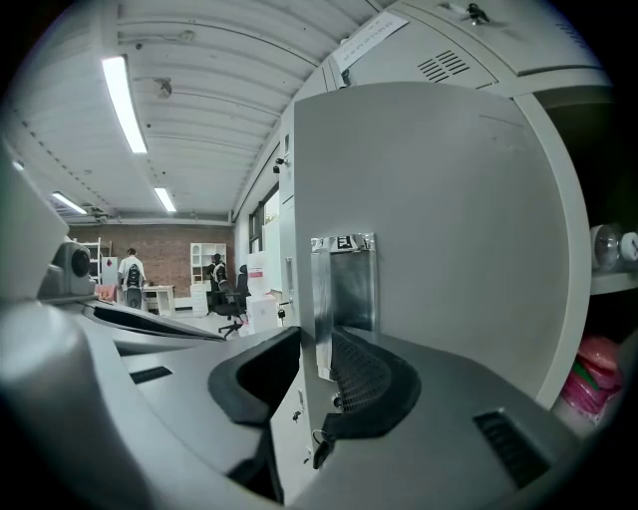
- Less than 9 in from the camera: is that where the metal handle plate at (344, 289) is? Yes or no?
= yes
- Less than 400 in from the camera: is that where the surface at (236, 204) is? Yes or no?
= yes
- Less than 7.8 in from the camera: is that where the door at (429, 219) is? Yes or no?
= yes
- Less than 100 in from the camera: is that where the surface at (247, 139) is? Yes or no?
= yes
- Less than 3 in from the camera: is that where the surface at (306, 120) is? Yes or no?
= no
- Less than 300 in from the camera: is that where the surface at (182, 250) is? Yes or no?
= yes
